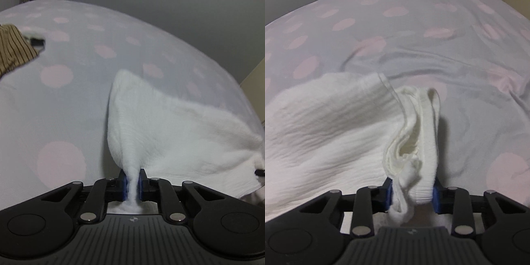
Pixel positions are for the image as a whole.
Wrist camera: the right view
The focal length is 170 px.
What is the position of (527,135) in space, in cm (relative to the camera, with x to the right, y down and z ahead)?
(19.1, 0.2, 20.5)

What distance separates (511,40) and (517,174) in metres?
0.34

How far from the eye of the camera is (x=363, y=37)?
1.168ft

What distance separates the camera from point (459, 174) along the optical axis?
0.20 m

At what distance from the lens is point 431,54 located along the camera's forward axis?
0.969 ft

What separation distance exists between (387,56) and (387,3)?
0.33 m

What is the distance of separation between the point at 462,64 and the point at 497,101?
0.09 metres

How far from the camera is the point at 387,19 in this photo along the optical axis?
392 mm

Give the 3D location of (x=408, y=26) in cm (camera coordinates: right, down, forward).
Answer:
(2.1, -25.3, 36.0)

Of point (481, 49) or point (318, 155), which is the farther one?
point (481, 49)

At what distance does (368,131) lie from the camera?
16.0 cm

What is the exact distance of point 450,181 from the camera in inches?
7.60

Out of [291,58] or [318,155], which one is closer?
[318,155]

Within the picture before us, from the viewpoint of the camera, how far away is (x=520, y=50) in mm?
297

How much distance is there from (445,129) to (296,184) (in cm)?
19.0

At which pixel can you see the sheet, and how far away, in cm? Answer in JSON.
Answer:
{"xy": [486, 82], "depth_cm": 25.6}

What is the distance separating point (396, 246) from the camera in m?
0.05

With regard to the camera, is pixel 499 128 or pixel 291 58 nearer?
pixel 499 128
